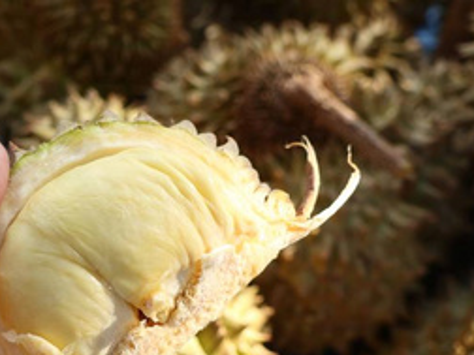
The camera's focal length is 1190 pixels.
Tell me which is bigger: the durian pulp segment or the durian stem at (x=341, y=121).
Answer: durian pulp segment
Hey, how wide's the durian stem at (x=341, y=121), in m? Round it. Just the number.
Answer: 0.02
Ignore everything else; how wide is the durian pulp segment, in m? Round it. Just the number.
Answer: 0.08
